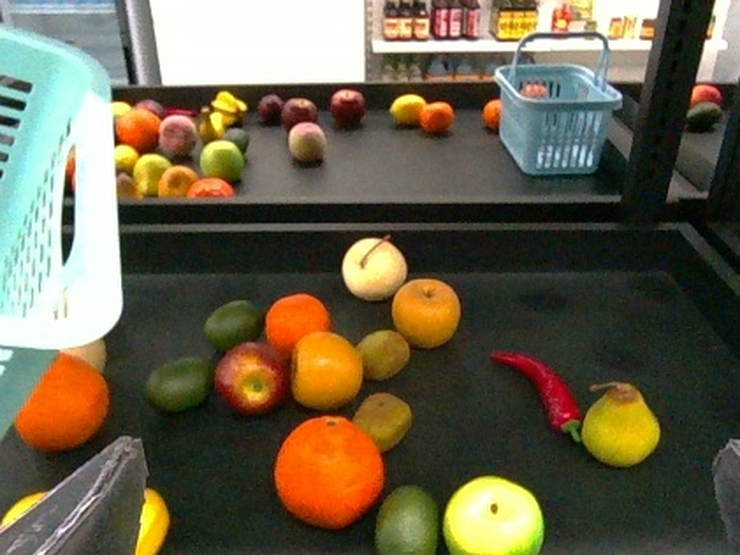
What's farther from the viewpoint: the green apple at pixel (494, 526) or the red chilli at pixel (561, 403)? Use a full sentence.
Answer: Ranking the green apple at pixel (494, 526) and the red chilli at pixel (561, 403) by depth, the farther comes out as the red chilli.
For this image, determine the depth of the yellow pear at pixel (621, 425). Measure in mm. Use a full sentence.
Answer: The yellow pear at pixel (621, 425) has a depth from the camera of 673 mm.
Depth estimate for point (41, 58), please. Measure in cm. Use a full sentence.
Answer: Point (41, 58) is at a depth of 49.3 cm.
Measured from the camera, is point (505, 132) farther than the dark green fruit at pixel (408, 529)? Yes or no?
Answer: Yes
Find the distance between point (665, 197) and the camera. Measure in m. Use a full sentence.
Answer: The z-distance from the camera to point (665, 197) is 1.100 m.
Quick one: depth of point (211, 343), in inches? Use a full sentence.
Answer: The range from the camera to point (211, 343) is 33.8 in.
